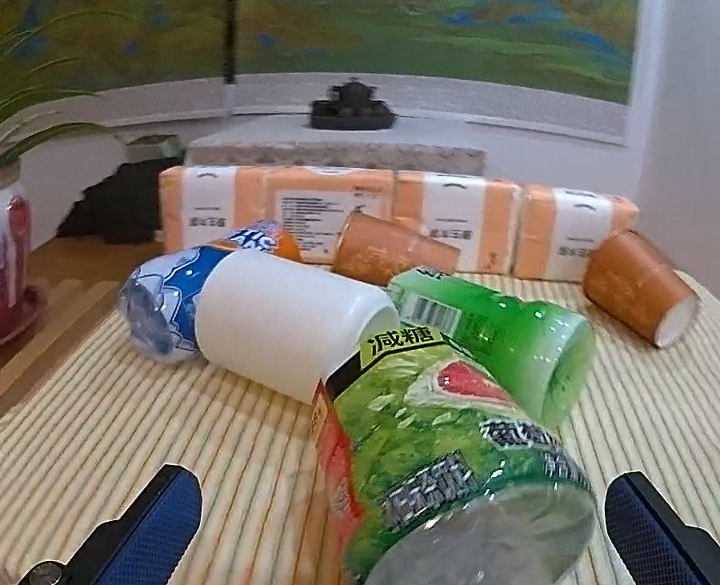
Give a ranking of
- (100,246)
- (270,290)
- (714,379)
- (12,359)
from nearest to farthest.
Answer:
(270,290) < (714,379) < (12,359) < (100,246)

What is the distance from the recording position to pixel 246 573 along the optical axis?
0.173 meters

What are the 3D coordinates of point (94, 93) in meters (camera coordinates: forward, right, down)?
(1.727, -1.123, -0.840)

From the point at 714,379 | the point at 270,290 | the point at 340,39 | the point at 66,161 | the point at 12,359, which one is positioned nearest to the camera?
the point at 270,290

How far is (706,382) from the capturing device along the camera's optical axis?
0.291 m

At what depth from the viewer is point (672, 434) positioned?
24.5 centimetres

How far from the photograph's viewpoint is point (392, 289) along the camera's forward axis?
29.5cm

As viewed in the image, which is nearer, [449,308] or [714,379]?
[449,308]

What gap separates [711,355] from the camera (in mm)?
321

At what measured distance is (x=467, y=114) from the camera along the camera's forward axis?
5.425 feet

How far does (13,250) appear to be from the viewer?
33.6 cm

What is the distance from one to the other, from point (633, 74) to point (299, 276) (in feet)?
5.814

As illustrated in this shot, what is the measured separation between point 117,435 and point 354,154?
937 millimetres

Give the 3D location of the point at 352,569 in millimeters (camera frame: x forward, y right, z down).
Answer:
(123, -4, 77)

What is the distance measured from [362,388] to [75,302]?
0.395 m

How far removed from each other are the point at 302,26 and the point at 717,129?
140.6cm

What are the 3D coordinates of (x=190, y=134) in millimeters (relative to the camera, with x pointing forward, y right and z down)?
(1774, -667, -618)

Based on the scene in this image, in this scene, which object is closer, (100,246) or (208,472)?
(208,472)

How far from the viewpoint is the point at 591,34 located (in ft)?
4.740

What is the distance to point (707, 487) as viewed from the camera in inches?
8.03

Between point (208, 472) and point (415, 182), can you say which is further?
point (415, 182)

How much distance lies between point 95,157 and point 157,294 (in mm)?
1967

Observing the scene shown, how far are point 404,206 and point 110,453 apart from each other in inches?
12.22
